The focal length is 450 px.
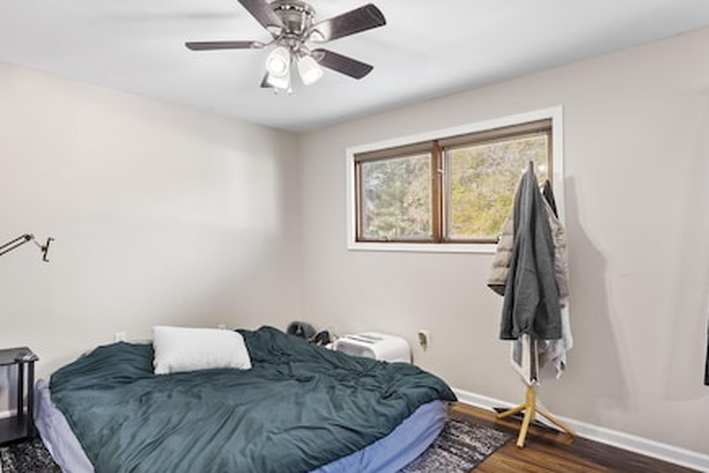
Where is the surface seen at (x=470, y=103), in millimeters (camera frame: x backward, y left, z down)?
(-3617, -873, -1019)

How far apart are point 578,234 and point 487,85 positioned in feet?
4.20

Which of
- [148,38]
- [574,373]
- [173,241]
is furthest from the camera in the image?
[173,241]

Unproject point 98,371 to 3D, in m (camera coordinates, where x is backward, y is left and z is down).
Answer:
(-2.77, 1.69, 0.89)

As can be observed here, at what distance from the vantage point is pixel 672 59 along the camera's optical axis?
2.82 m

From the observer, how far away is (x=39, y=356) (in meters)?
2.84

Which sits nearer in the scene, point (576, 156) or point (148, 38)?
point (148, 38)

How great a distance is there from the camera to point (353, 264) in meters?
4.36

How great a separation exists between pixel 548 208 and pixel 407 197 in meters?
1.36

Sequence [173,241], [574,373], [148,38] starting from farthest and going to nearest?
[173,241]
[574,373]
[148,38]

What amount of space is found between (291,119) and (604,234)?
2.75m

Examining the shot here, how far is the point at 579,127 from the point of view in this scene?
3.13 metres

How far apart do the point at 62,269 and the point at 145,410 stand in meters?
1.41

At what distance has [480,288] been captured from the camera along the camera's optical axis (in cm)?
353

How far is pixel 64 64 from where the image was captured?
111 inches

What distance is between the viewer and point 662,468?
8.74ft

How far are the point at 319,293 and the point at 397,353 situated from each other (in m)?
1.21

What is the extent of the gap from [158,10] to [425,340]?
3.03 metres

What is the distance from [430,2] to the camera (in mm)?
2307

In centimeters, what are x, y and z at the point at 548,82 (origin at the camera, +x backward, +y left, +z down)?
(-325, -130, -104)

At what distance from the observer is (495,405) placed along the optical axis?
3.44 m

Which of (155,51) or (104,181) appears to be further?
(104,181)

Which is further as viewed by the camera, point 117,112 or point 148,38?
point 117,112
